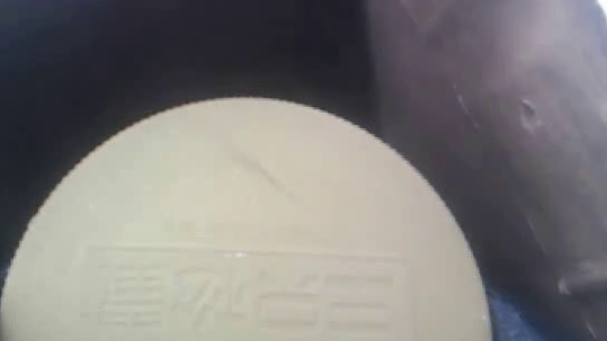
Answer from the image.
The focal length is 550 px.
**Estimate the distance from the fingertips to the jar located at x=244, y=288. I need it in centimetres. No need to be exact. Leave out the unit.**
5

